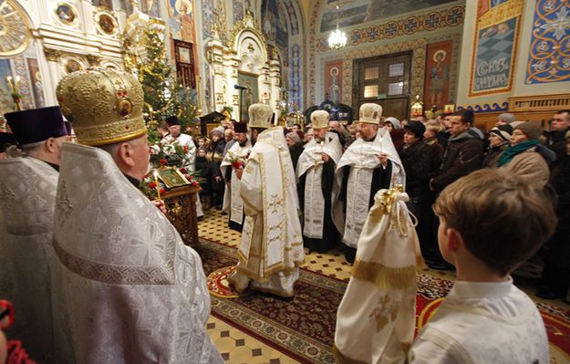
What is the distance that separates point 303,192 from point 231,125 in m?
3.67

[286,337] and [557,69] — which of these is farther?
[557,69]

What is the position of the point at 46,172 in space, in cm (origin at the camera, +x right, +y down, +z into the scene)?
(-133, -5, 153)

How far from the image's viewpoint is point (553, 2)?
16.8ft

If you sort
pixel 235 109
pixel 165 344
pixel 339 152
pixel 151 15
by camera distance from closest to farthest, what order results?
pixel 165 344 < pixel 339 152 < pixel 151 15 < pixel 235 109

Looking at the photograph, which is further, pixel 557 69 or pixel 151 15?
pixel 151 15

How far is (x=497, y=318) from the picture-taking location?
0.80 metres

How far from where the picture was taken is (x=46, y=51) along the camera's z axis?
7.66 metres

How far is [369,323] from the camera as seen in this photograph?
132 centimetres

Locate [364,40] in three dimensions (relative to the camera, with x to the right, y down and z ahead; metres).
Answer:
(4.47, -7.97, 15.50)

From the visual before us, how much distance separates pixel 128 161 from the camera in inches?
41.9

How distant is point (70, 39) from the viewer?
26.5ft

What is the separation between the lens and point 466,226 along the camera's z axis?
0.85 meters

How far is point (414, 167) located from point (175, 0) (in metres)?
10.5

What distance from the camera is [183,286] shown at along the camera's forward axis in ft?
3.34

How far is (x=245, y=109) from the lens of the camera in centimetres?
1409

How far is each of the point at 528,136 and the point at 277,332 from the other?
339cm

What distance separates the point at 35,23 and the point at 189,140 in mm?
5529

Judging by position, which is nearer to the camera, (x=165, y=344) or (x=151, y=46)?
(x=165, y=344)

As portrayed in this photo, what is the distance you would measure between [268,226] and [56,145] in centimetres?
186

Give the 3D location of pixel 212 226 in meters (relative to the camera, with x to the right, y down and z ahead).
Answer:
(-1.51, 0.93, 5.70)

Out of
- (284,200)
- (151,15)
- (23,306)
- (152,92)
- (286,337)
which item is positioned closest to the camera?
(23,306)

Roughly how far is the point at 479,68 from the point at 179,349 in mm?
8518
